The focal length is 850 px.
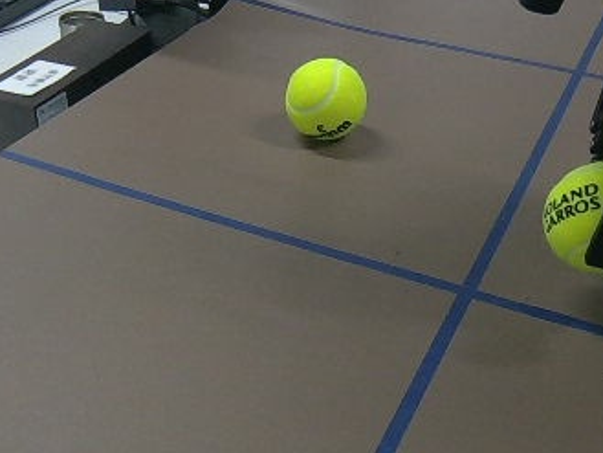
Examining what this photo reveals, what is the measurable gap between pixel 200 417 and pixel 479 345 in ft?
0.584

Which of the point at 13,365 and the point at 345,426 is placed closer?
the point at 345,426

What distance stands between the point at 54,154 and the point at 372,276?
0.294m

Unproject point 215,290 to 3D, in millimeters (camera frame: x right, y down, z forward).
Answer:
(-57, 43, 563)

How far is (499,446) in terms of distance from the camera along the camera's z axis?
45.5 centimetres

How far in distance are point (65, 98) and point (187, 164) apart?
25.9cm

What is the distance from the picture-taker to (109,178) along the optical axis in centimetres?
67.5

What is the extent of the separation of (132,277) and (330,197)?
17.3 centimetres

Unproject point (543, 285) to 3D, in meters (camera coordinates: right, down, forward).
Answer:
(0.164, 0.040, 0.576)

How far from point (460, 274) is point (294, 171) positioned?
6.93 inches

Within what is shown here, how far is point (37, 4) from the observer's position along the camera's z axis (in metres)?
1.248

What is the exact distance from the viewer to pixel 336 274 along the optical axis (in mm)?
580

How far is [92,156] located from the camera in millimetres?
701

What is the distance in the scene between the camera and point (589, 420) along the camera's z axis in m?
0.473

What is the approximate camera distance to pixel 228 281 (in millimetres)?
571

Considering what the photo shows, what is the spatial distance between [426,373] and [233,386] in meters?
0.114

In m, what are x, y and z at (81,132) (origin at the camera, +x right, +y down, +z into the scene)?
(-0.188, -0.079, 0.736)

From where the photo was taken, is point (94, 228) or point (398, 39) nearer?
point (94, 228)

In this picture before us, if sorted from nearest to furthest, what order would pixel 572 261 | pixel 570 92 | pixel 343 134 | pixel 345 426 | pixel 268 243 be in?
pixel 345 426 < pixel 572 261 < pixel 268 243 < pixel 343 134 < pixel 570 92

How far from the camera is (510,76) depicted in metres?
0.858

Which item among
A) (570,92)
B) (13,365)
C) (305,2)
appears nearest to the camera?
(13,365)

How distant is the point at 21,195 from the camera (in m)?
0.651

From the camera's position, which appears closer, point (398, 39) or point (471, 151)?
point (471, 151)
